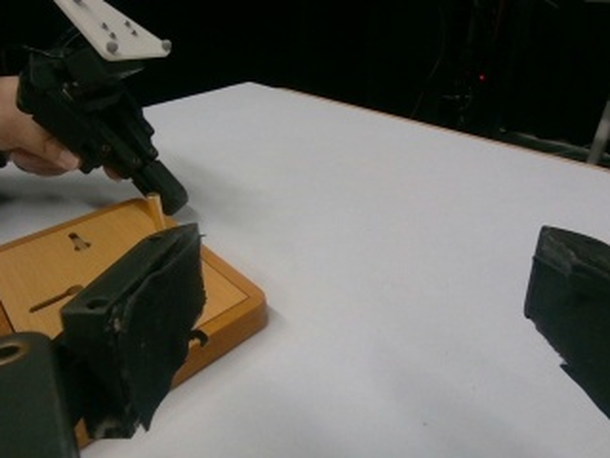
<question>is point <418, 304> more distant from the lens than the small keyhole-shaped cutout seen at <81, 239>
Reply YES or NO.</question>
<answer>NO</answer>
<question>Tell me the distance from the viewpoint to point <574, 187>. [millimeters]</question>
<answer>about 377mm</answer>
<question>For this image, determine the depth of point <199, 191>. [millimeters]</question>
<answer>about 396mm</answer>
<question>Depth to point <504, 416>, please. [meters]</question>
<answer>about 0.189m</answer>
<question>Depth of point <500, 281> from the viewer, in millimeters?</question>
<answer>about 269mm</answer>
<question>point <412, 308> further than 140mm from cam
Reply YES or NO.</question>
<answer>YES</answer>
